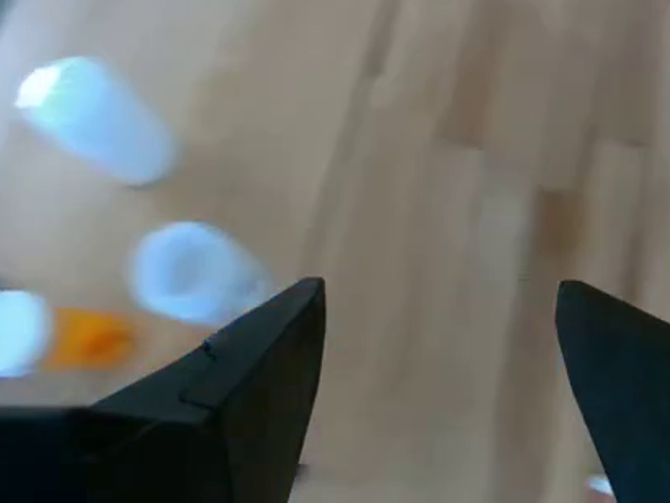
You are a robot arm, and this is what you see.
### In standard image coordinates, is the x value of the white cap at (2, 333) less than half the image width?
Yes.

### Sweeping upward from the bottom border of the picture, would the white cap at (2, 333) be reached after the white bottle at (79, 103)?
No.

